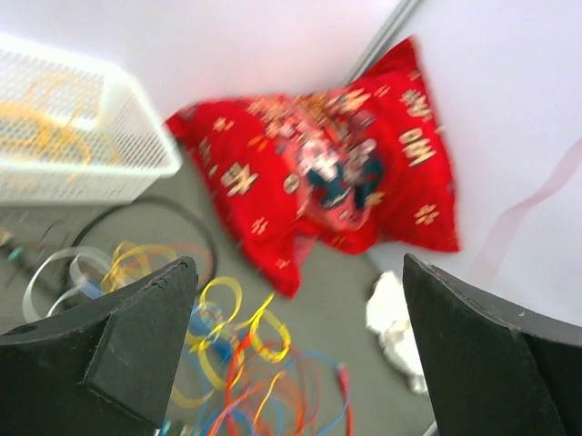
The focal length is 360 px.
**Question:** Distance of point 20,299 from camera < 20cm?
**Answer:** no

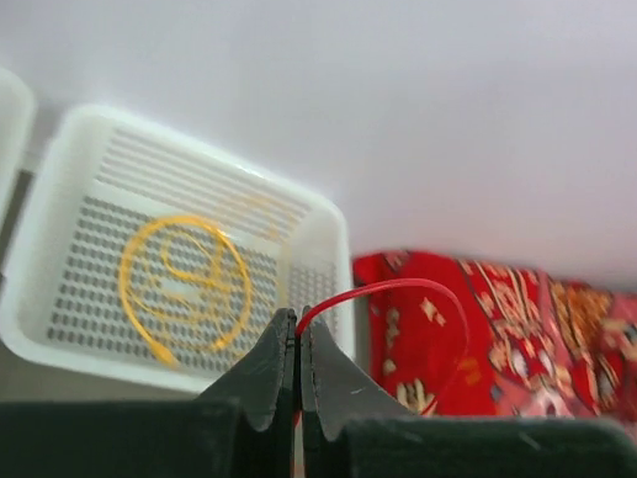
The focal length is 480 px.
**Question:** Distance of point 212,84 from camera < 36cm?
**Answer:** no

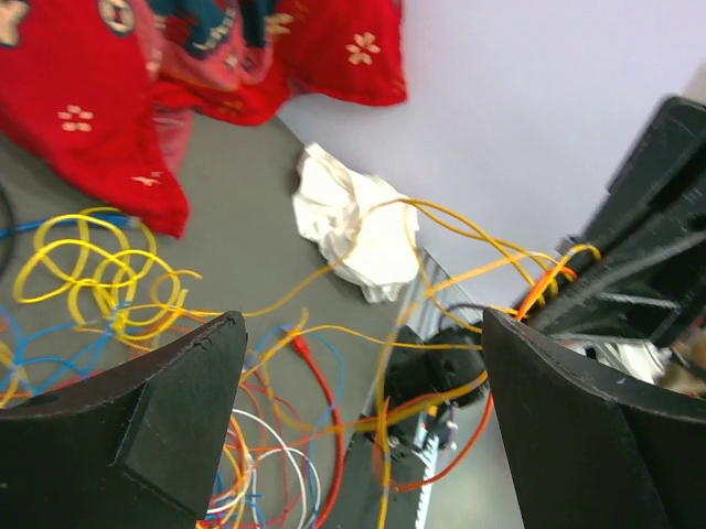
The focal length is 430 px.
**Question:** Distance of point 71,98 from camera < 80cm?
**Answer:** yes

